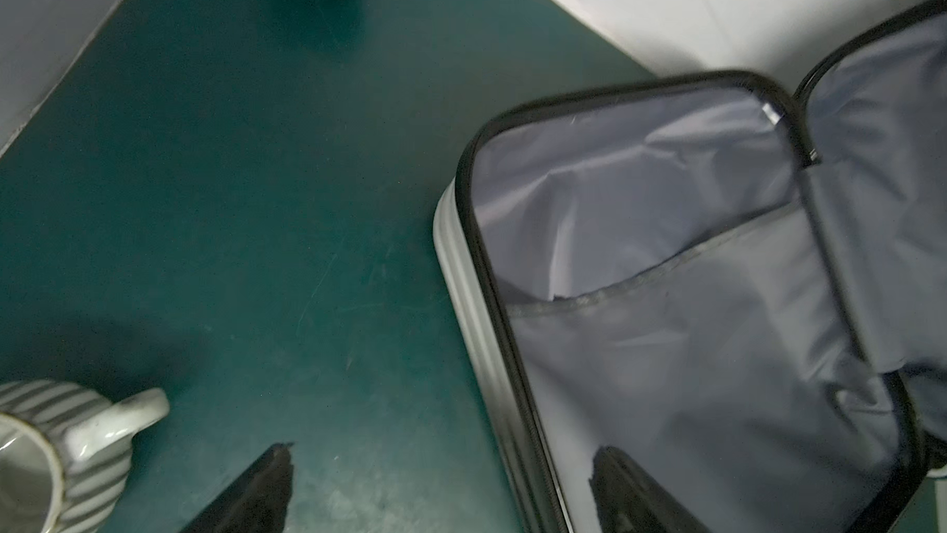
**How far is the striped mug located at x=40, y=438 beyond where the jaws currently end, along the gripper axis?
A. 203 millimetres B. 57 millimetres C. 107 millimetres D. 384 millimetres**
B

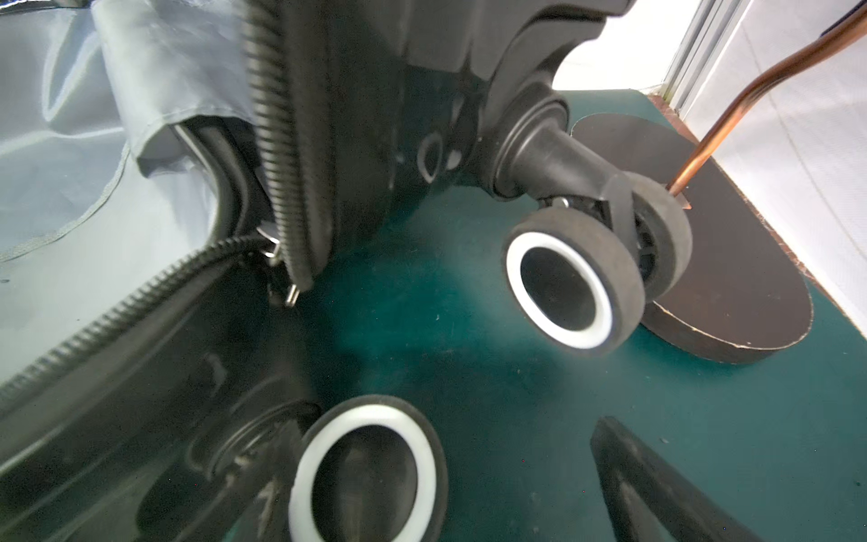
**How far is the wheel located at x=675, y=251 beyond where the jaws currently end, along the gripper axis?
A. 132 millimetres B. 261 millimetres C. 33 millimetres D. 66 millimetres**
C

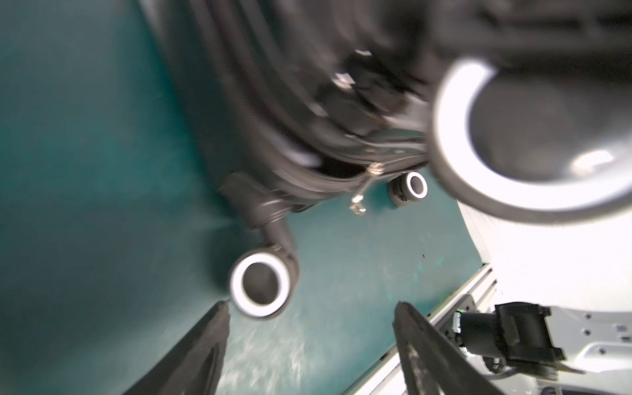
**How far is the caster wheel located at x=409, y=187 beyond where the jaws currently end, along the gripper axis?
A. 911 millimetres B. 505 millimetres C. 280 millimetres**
C

